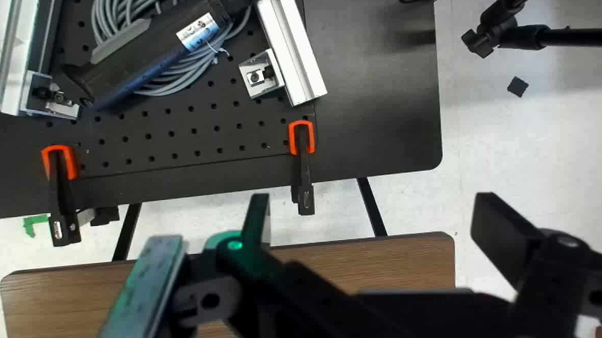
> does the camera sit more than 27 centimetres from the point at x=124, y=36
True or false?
true
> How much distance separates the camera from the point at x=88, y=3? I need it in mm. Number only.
390
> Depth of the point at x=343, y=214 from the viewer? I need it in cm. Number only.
135.7
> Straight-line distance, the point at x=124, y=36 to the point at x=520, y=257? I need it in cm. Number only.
36.6
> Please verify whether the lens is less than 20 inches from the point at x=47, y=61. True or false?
true
